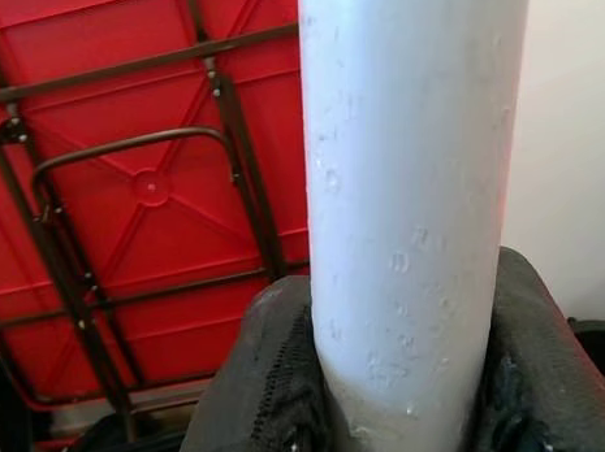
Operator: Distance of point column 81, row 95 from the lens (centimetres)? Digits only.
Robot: 86.7
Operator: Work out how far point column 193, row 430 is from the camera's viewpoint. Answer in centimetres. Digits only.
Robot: 6.3
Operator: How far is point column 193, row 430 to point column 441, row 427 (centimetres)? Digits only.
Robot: 3.0
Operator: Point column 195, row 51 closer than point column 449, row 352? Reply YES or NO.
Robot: NO.
